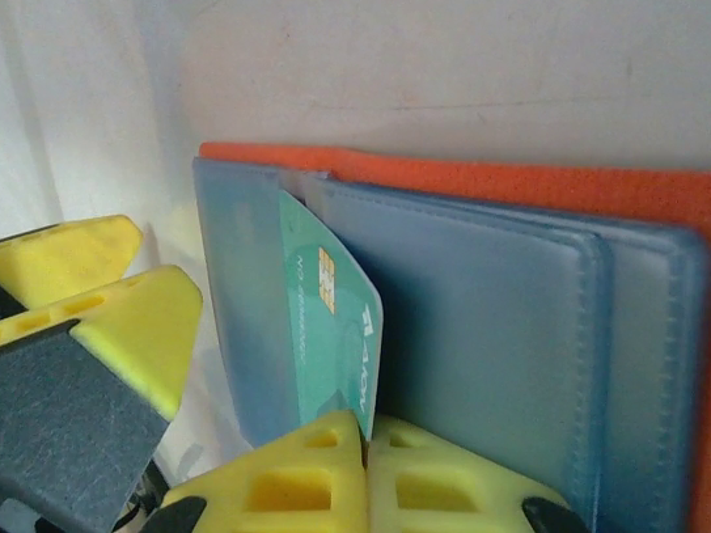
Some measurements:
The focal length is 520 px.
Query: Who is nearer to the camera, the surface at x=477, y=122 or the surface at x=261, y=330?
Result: surface at x=477, y=122
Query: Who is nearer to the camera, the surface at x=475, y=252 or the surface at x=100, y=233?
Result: surface at x=475, y=252
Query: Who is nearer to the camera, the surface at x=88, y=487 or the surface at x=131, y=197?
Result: surface at x=88, y=487
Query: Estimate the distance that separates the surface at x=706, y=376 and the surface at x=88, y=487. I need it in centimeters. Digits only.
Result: 13.0
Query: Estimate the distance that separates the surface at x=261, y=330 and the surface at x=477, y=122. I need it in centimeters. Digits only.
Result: 8.8
